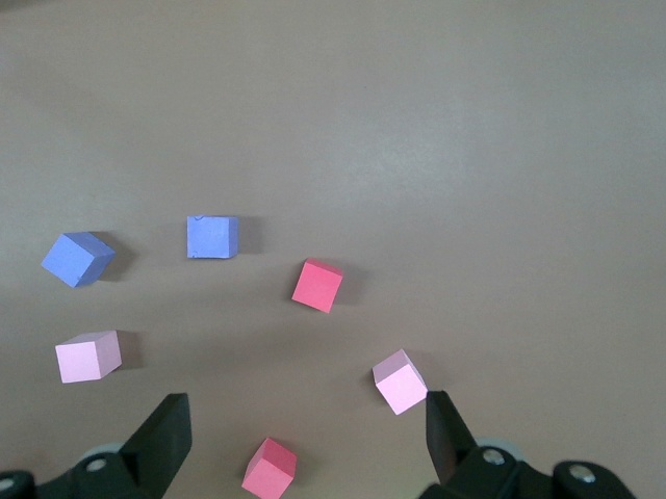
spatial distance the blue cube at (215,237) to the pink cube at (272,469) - 36.9 cm
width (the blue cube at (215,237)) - 7.1 cm
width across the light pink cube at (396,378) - 6.2 cm
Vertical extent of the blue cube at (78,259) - 6.0 cm
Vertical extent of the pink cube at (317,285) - 6.0 cm
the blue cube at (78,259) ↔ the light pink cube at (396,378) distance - 50.1 cm
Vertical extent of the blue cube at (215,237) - 5.9 cm
